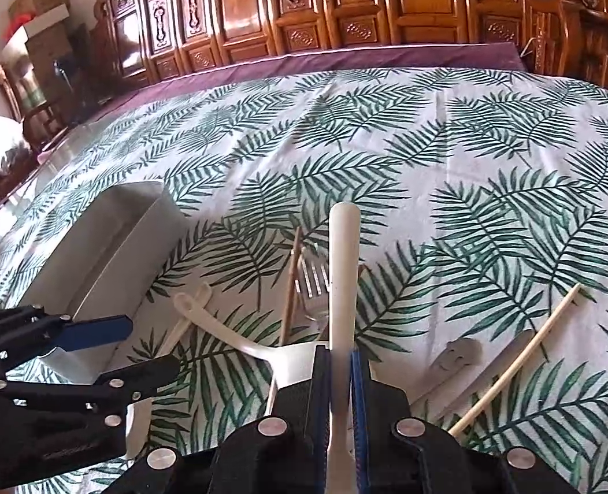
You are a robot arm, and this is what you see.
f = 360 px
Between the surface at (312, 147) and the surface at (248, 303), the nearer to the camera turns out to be the surface at (248, 303).
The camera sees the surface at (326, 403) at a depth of 3.5 in.
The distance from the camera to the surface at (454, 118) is 15.4 in.
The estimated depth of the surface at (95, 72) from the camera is 62.3 in.
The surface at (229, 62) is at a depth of 52.3 in.
